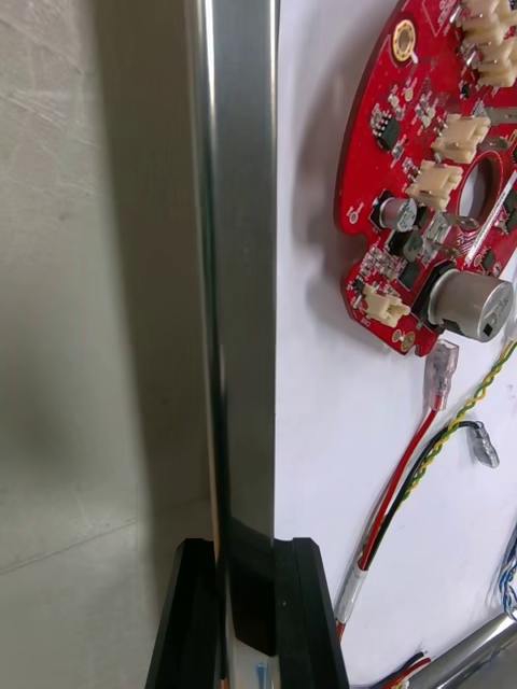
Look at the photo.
closer to viewer pixel (374, 418) vs the red circuit board at (432, 182):
The red circuit board at (432, 182).
deeper object, pixel (352, 395) vs pixel (69, 298):
Pixel (352, 395).
farthest of pixel (425, 582) and pixel (196, 322):
Pixel (425, 582).
nearest to cam (pixel (29, 27)|pixel (77, 462)):
Pixel (29, 27).
3D dist pixel (425, 582) to pixel (69, 298):
199 mm.
